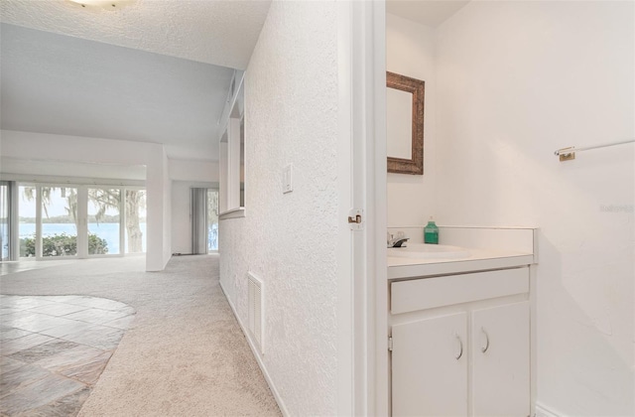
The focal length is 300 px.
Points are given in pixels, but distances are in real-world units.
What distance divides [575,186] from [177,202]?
867 cm

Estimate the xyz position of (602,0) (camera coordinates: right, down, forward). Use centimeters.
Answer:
(116, -84, 121)

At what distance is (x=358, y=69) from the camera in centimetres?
83

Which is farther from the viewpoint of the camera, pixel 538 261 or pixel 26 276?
pixel 26 276

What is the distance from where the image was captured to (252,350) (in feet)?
6.89

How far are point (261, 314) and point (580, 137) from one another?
1.83 m

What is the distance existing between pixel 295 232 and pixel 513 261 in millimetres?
968

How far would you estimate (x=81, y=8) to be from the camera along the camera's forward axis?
160 centimetres

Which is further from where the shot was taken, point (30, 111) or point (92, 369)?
point (30, 111)

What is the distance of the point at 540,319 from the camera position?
139cm

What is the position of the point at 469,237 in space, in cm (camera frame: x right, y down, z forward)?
(87, 17, 171)

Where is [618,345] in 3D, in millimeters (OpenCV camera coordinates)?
(1178, 534, 1170)

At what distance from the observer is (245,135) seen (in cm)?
235

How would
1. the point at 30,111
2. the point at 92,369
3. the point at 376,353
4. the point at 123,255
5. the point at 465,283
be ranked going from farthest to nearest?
the point at 123,255
the point at 30,111
the point at 92,369
the point at 465,283
the point at 376,353

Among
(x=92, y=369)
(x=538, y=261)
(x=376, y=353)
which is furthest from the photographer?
(x=92, y=369)

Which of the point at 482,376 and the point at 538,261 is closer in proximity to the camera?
the point at 482,376

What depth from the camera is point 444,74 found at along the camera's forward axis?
6.30ft

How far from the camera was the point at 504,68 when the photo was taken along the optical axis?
1597 millimetres

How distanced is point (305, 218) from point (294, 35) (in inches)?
31.6

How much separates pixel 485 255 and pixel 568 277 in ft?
1.26

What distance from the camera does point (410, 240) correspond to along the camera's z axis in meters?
1.86

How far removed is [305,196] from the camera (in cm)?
118

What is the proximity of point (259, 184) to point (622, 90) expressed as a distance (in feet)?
5.72
